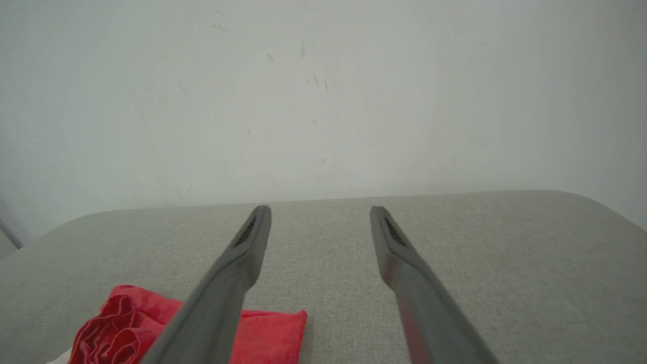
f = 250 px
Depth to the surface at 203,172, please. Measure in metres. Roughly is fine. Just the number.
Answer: 0.59
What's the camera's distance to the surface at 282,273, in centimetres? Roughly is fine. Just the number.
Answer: 29
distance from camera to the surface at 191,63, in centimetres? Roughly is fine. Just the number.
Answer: 48
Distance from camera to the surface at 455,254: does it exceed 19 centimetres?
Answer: yep
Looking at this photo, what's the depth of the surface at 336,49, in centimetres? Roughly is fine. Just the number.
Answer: 44
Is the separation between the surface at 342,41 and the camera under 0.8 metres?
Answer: yep
